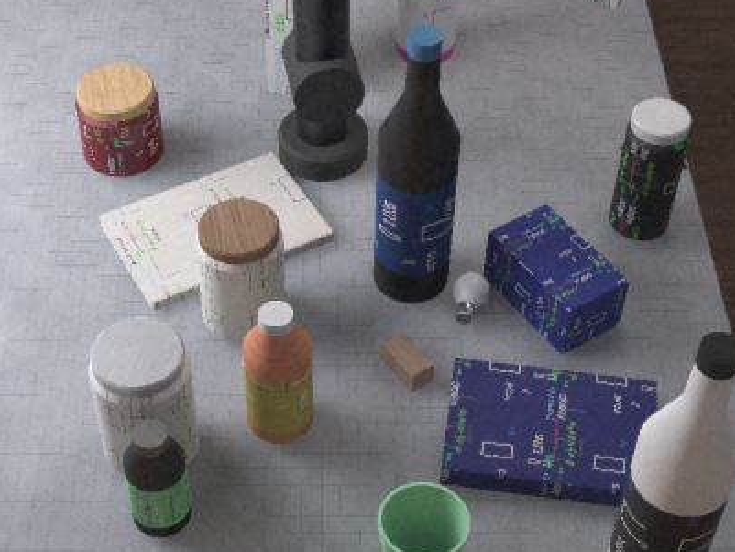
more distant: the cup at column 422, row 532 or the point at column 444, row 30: the point at column 444, row 30
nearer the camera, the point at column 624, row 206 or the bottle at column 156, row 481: the bottle at column 156, row 481
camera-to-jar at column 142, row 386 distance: 1.16m
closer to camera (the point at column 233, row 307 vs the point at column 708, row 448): the point at column 708, row 448
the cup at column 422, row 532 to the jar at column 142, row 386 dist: 0.27m
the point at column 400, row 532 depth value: 1.19m
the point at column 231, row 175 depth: 1.52m
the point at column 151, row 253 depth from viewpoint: 1.43m
